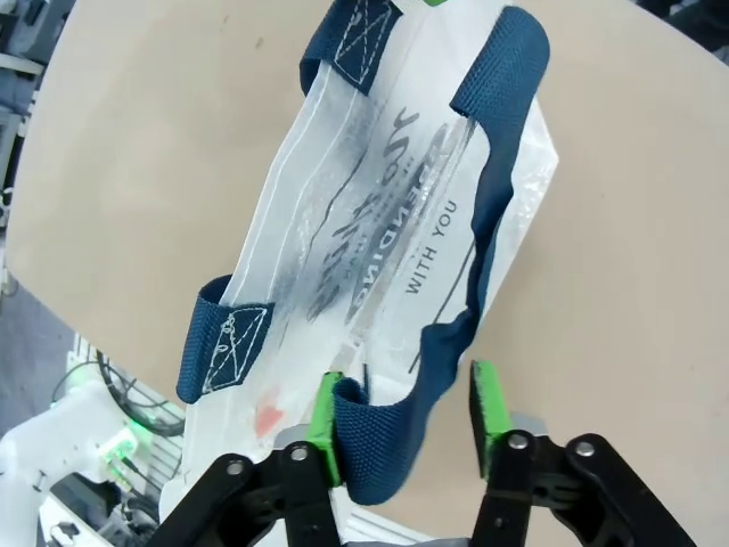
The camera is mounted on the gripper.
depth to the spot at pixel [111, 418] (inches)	23.9
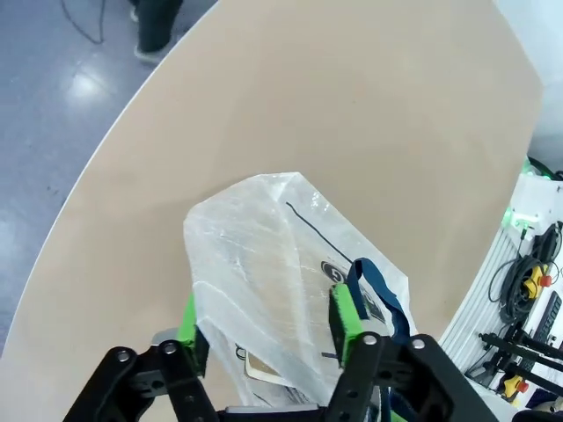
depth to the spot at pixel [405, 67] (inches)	15.6
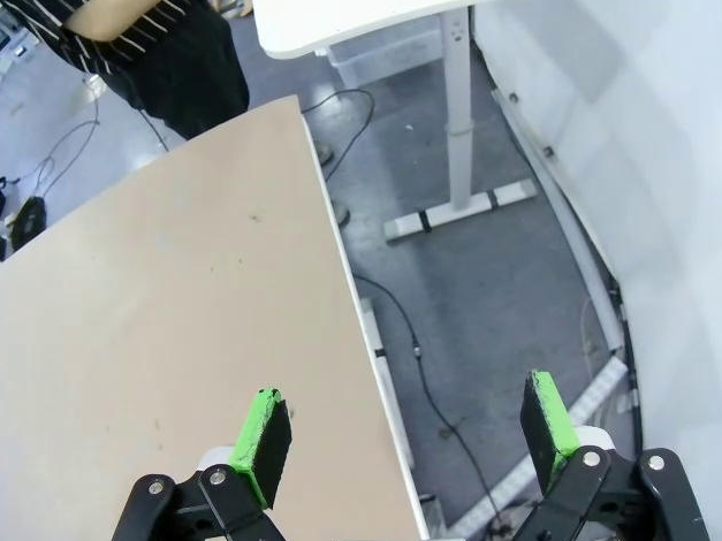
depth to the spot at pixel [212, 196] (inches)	16.4
